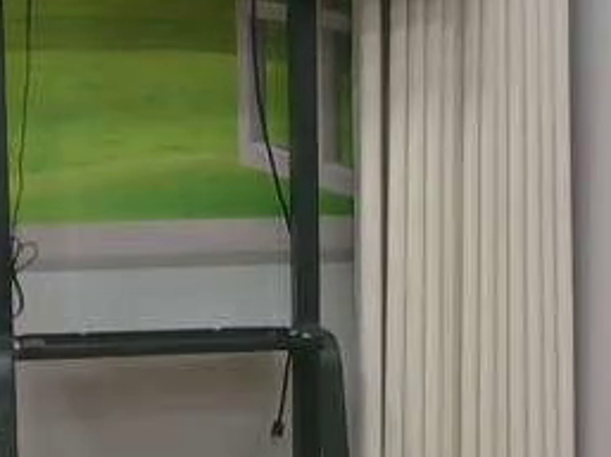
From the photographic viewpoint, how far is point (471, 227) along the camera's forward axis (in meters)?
1.663

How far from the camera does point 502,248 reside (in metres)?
1.670

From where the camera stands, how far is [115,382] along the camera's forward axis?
164.8 centimetres

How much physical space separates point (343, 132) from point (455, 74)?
0.214 meters

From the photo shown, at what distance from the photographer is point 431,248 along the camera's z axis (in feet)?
5.386

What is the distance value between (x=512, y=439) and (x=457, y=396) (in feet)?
0.397

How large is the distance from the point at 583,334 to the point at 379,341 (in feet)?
1.196

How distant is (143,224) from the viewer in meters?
1.668

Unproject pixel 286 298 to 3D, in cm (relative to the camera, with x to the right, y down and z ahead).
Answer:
(-3.8, 13.0, 173.4)

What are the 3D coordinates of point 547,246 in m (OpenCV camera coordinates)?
(0.402, 0.036, 1.690)

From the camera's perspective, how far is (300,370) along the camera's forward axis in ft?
5.343

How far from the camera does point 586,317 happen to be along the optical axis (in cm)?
171.5

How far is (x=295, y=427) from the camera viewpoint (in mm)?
1633

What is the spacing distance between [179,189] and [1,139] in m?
0.346

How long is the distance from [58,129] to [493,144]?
74.3cm

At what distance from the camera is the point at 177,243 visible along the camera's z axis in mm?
1683

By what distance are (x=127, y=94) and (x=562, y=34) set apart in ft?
2.420

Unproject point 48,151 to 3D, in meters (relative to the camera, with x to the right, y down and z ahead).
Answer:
(-0.454, -0.139, 1.626)
